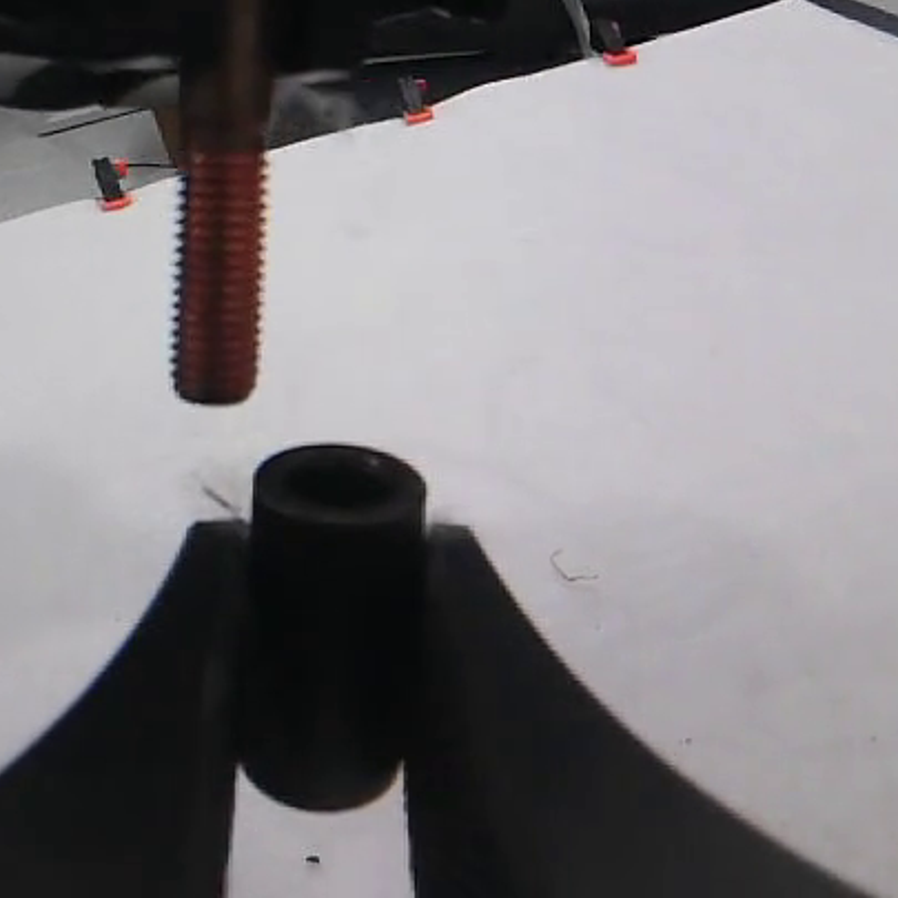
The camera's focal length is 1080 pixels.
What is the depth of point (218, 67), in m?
0.096
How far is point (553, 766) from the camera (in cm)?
7.5
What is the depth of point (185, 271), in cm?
10.3
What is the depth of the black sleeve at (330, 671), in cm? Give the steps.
True size: about 3.4 cm
Edges: (321, 811), (346, 446)
Apparent size = sqrt((346 - 321)^2 + (811 - 446)^2) = 366 px
Distance from the camera = focal length * true size / apparent size = 1080 * 3.4 / 366 = 10.0 cm
